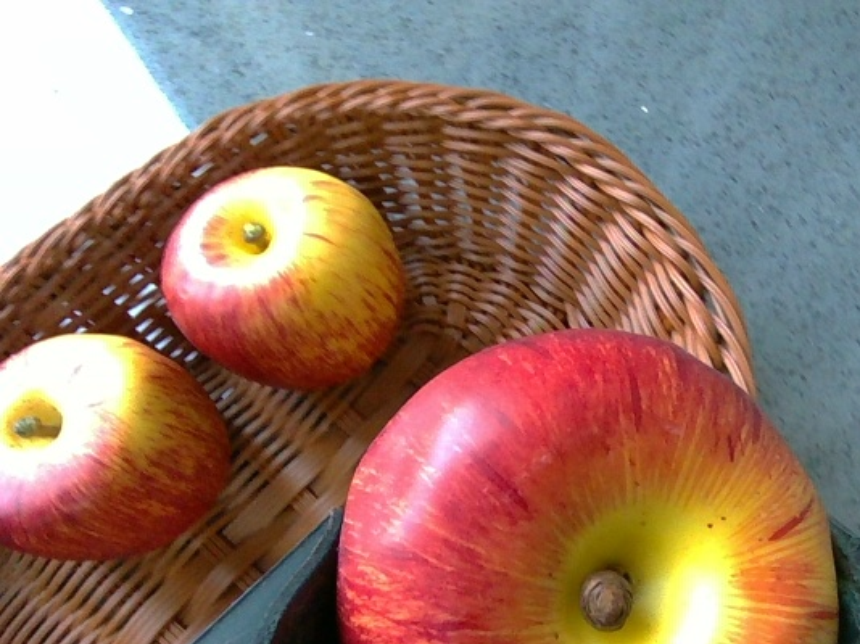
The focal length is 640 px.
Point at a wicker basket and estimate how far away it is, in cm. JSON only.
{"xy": [527, 224], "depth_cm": 25.3}
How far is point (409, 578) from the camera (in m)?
0.07
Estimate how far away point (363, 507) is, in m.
0.08
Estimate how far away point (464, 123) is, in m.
0.23
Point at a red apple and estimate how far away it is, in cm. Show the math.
Location: (281, 264)
Edges: (179, 221), (397, 330)
Span in pixels = √((397 - 179)² + (330 - 221)²) = 244 px
Real span ≈ 7.7 cm
Depth = focal length · real span / span in pixels = 640 · 7.7 / 244 = 20.2 cm
